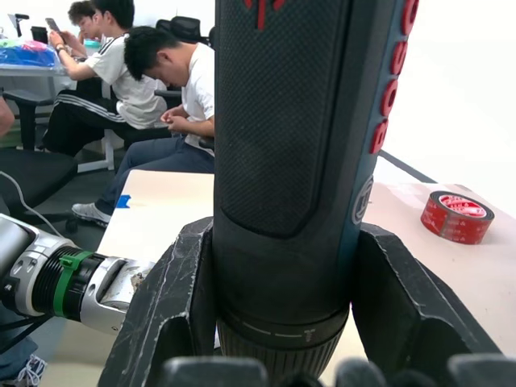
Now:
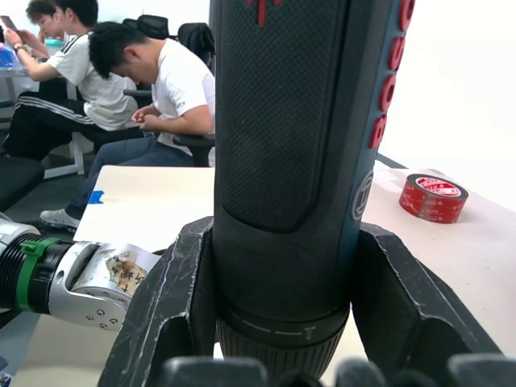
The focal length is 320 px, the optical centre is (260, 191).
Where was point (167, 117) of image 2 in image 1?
[195, 119]
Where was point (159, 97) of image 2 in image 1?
[188, 100]
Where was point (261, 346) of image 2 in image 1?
on the gripper
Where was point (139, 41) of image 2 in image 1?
[172, 45]
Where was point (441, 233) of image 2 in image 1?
[462, 254]
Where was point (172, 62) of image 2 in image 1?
[202, 67]
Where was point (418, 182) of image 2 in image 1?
[441, 200]
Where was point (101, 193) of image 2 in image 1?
[128, 197]
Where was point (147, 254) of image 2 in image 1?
hidden
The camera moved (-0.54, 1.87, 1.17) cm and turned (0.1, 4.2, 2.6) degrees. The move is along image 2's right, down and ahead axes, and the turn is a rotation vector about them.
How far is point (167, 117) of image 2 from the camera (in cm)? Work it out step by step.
Same point in image 1: (195, 119)
Lens distortion: small
Corrected for the turn = (195, 119) rotated by (-0.1, -4.2, -2.6) degrees = (167, 122)
Disparity in y = 122 − 117 = 5 px, too small to triangulate
Estimated depth ≈ 127.4 cm
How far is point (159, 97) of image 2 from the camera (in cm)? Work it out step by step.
Same point in image 1: (188, 100)
Lens distortion: small
Corrected for the turn = (188, 100) rotated by (-0.1, -4.2, -2.6) degrees = (159, 103)
Disparity in y = 103 − 97 = 6 px, too small to triangulate
Estimated depth ≈ 127.8 cm
